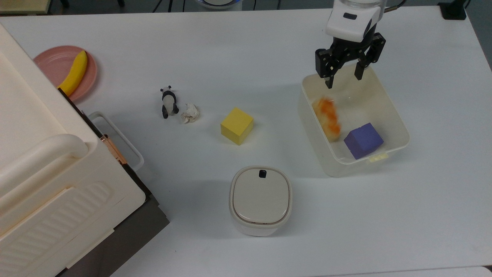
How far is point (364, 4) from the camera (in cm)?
56.2
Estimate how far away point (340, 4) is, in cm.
57.8
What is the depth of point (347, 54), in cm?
67.3
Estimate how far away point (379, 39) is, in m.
0.687
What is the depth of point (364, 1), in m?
0.558
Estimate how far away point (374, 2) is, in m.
0.559
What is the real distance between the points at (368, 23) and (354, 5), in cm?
4.0
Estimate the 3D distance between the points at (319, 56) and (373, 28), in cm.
10.8
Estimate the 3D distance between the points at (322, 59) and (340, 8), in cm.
11.7
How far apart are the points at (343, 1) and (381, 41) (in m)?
0.155
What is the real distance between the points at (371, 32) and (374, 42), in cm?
7.8
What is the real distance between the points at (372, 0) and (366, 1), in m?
0.009
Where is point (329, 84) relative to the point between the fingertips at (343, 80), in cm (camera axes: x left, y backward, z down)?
3.4, 1.6, 1.0
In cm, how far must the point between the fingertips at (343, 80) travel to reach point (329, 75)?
6.3
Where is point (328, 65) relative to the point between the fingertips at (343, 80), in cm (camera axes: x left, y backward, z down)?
4.3, 4.2, -2.5
